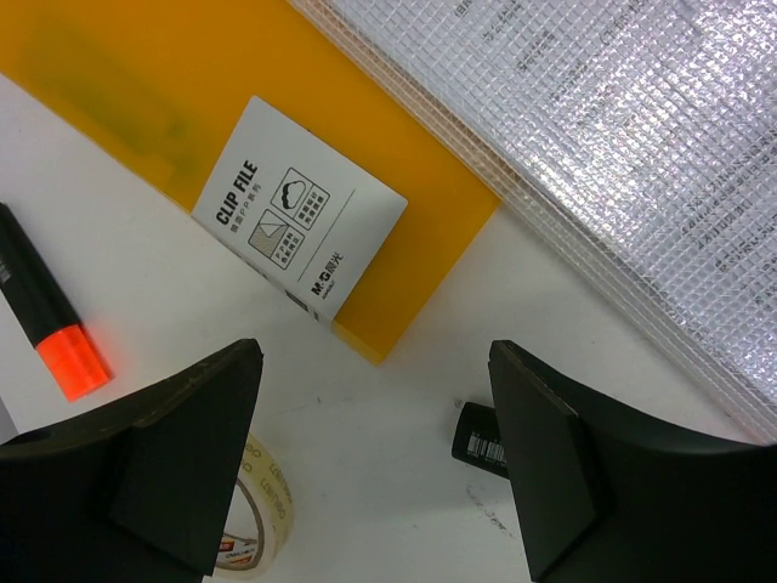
If I pad the canvas so the tape roll ends up centred, which side needs no padding, right or left?
A) left
B) right
Answer: B
If the gripper must avoid moving toward the tape roll, should it shift left or right in the camera image?
A) left
B) right
Answer: B
